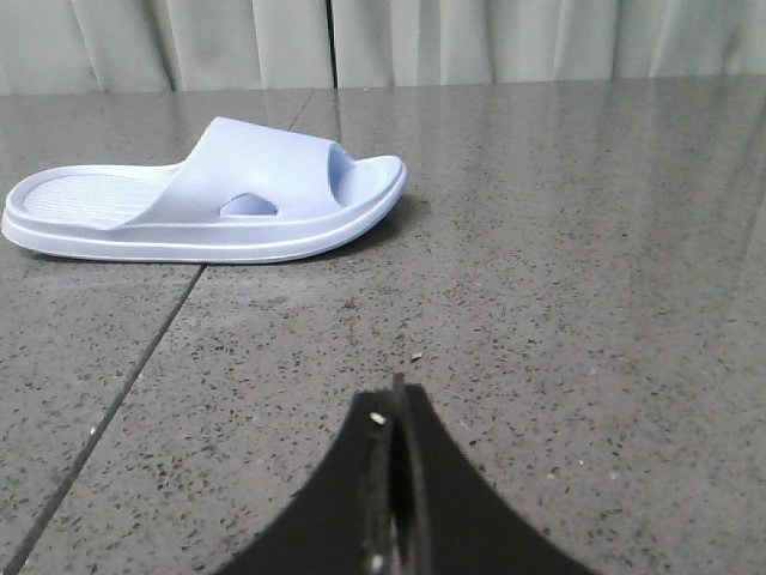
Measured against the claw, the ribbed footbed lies left.
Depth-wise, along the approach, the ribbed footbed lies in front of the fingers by 25 cm.
